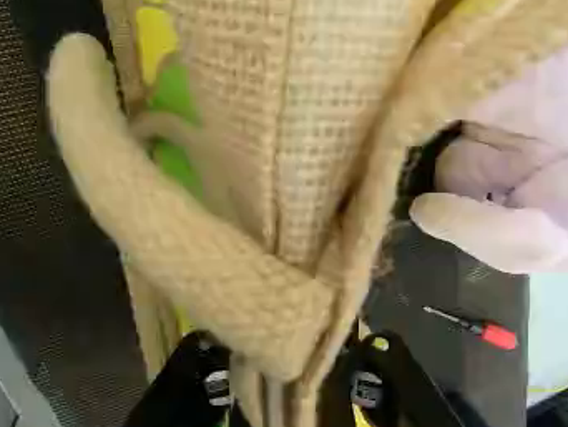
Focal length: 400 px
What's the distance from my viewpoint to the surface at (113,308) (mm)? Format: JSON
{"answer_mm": 437}
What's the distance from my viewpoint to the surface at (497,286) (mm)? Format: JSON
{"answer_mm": 574}
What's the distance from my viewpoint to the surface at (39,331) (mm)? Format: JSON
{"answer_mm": 426}
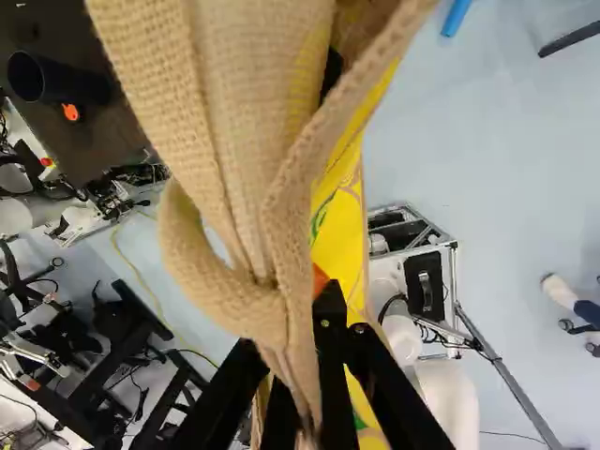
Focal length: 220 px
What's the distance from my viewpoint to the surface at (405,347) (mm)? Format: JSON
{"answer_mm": 559}
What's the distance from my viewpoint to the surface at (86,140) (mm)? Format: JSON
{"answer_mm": 597}
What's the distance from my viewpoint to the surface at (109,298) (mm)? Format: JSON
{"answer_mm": 1684}
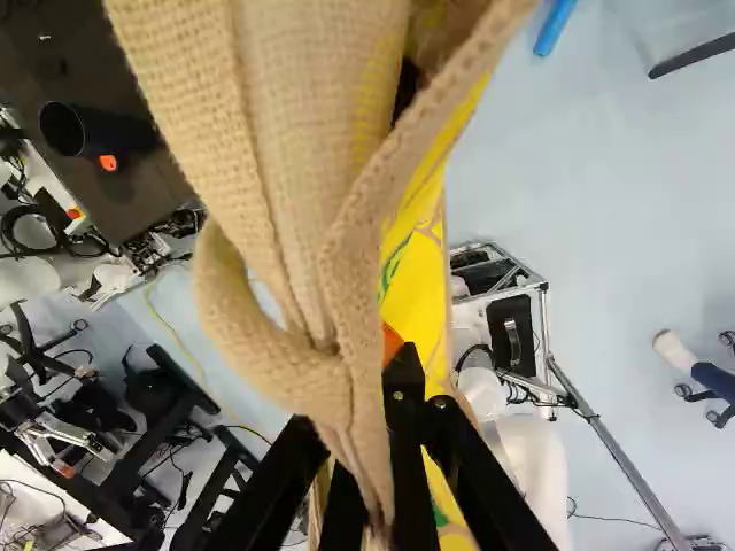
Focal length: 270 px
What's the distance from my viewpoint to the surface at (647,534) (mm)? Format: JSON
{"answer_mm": 2052}
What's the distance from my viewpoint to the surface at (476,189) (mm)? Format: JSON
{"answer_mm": 1192}
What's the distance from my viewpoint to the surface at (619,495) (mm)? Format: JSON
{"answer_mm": 1872}
